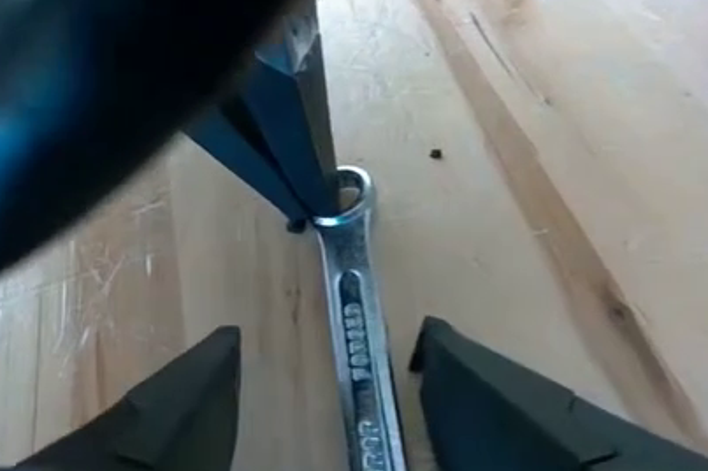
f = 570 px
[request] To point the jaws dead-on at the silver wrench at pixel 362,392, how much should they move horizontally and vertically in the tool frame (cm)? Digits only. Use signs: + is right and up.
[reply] (0.3, -0.1)
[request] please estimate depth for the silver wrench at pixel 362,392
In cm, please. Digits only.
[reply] 9.8
